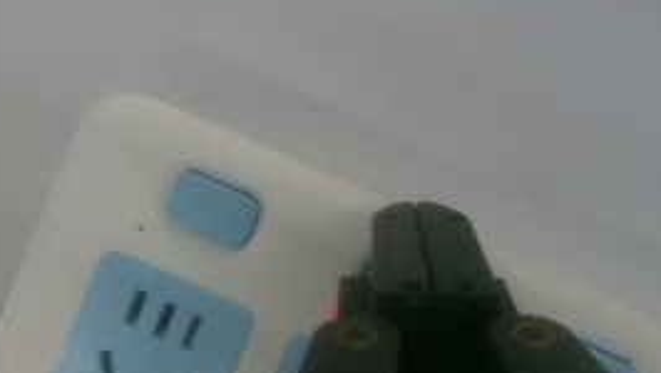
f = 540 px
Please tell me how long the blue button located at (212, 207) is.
0.7 in

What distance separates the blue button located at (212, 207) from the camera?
4.3 in

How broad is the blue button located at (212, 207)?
0.5 in

